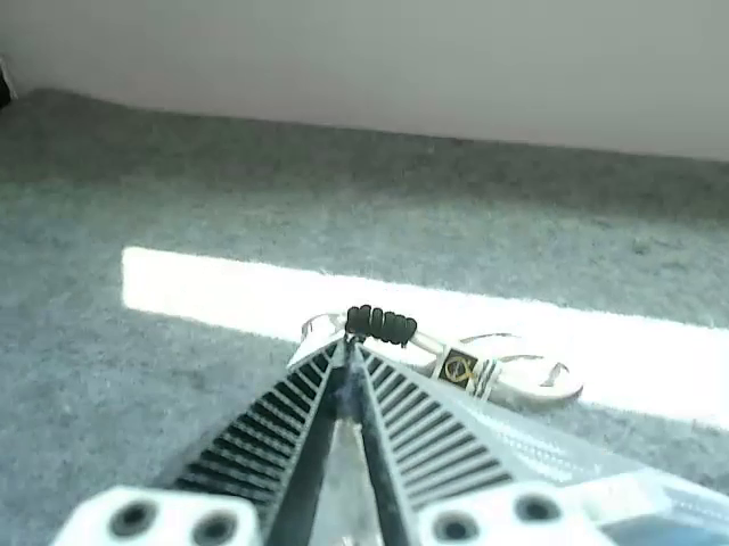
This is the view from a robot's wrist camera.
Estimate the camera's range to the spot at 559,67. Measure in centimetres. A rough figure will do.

46 centimetres

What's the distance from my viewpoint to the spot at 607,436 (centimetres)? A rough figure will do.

27 centimetres

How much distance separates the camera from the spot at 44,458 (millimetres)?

243 millimetres

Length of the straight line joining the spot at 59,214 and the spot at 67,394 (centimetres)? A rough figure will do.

21 centimetres

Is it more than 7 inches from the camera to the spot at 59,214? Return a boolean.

true

